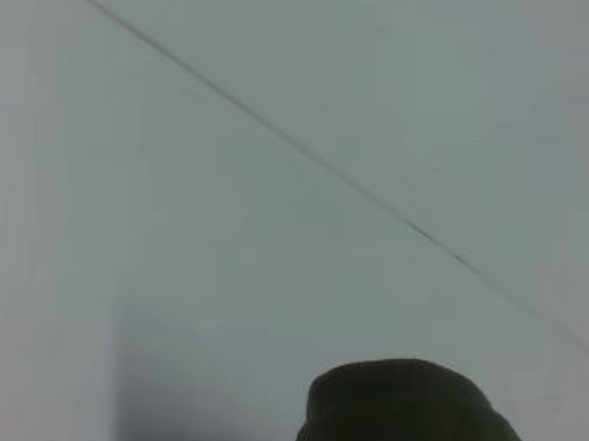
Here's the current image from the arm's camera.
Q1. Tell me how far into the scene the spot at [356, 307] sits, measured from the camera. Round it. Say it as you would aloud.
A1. thirty-four centimetres

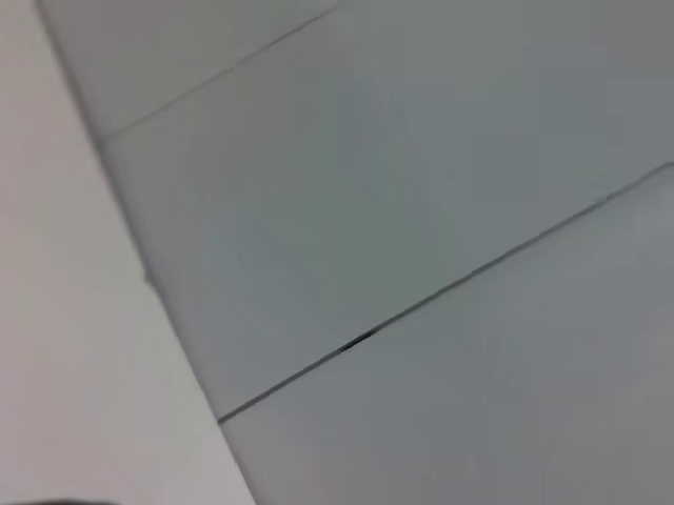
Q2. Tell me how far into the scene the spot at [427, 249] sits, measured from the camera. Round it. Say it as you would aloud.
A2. sixty-nine centimetres

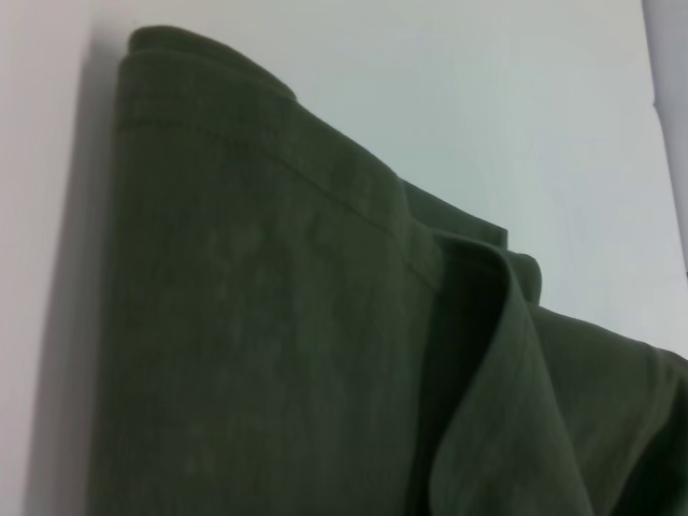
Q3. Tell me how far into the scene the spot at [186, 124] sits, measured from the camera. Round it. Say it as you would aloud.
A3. fifteen centimetres

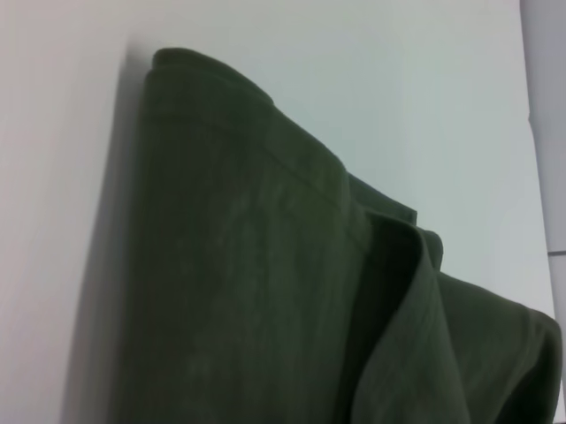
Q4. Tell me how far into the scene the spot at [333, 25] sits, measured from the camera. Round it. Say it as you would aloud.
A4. thirty-one centimetres

